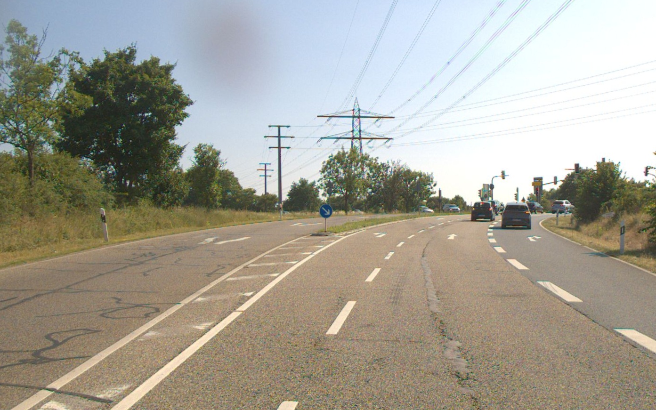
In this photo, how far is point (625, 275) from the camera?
1675 centimetres

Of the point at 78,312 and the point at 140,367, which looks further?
the point at 78,312

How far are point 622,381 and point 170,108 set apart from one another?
3470cm

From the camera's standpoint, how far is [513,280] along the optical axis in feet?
50.5

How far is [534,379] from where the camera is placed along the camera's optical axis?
653 cm

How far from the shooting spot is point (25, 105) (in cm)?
2814

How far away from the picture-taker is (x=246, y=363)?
7.24 m

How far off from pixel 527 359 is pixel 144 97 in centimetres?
3375

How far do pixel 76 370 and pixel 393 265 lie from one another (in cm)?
1196

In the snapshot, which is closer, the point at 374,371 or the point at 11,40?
the point at 374,371

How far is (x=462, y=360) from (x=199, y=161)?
4640 centimetres

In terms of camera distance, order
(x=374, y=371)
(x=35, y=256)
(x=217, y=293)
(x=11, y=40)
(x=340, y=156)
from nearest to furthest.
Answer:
(x=374, y=371)
(x=217, y=293)
(x=35, y=256)
(x=11, y=40)
(x=340, y=156)

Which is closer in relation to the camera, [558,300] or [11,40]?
[558,300]

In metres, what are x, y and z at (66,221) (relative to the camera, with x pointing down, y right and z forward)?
(0.64, -10.21, 30.34)

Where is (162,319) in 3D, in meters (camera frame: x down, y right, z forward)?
(1.40, -2.12, 9.89)

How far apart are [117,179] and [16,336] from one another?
32674 millimetres

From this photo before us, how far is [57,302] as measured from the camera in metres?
11.5

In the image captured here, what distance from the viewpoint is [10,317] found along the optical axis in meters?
10.0

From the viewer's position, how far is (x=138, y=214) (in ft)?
130

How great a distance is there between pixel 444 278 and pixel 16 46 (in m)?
18.4

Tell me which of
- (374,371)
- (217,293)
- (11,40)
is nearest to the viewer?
(374,371)

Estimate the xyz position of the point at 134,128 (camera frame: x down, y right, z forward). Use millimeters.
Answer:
(-3682, -9698, 38788)

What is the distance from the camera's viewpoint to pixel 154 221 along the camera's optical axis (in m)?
40.0
